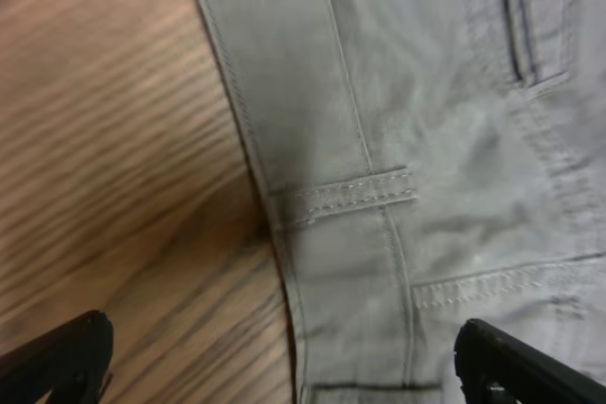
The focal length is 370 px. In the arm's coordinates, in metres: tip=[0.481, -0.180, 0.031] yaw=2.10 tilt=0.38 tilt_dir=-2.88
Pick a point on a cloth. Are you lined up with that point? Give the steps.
Cloth: pixel (440, 113)
Spot straight below the gripper: (273, 287)
Error right in the picture ~ 0.060 m
Error up in the picture ~ 0.062 m
Picture right, in the arm's axes = (cos(yaw), sin(yaw)) = (cos(2.10), sin(2.10)) = (-0.505, 0.863)
Picture up, in the arm's axes = (-sin(yaw), cos(yaw)) = (-0.863, -0.505)
Move = error right * picture right + error up * picture up = 0.060 * (-0.505, 0.863) + 0.062 * (-0.863, -0.505) = (-0.084, 0.020) m
New position = tip + move = (0.481, -0.180) + (-0.084, 0.020) = (0.397, -0.160) m
Distance to move = sqrt((-0.084)**2 + 0.020**2) = 0.086 m
Lined up (within 0.02 m)? 0.086 >= 0.02, so no
